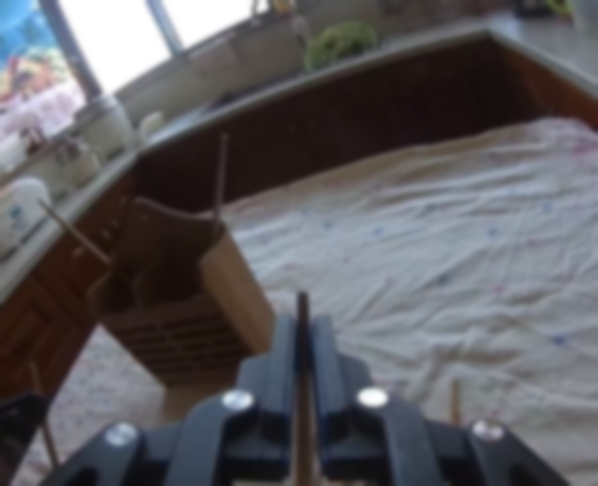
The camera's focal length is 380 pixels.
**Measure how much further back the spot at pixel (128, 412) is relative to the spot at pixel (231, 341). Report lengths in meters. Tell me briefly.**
Estimated 0.052 m.

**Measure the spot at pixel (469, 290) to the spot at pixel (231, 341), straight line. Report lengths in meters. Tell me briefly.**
Roughly 0.219 m in a straight line.

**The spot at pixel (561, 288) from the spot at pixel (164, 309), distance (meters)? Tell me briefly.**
Looks like 0.343 m.

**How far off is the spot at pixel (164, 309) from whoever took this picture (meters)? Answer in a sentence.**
I'd estimate 0.295 m.

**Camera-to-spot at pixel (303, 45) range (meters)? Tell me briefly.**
1.463 m from the camera.

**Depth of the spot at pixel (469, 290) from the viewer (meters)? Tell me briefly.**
0.324 m or so.

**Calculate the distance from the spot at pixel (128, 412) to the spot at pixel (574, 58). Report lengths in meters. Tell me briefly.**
Estimated: 0.914 m.

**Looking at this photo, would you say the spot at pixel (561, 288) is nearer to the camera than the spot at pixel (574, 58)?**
Yes

